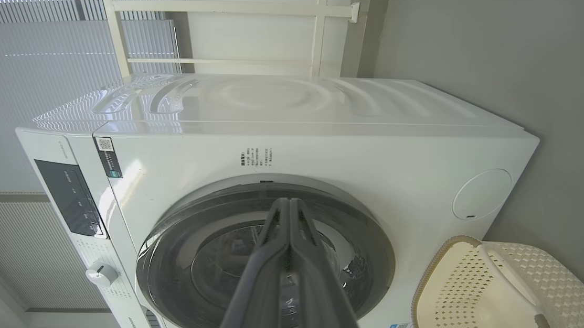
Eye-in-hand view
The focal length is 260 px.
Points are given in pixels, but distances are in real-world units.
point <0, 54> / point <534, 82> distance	64 inches
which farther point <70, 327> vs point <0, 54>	point <70, 327>
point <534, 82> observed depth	16 inches
